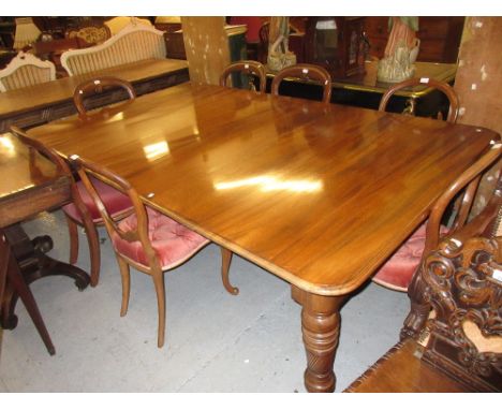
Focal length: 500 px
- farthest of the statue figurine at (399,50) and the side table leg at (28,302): The statue figurine
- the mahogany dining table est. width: 1.2 meters
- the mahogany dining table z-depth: 2.0 meters
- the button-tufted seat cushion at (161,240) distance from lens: 2.2 meters
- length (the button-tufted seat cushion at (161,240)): 0.4 meters
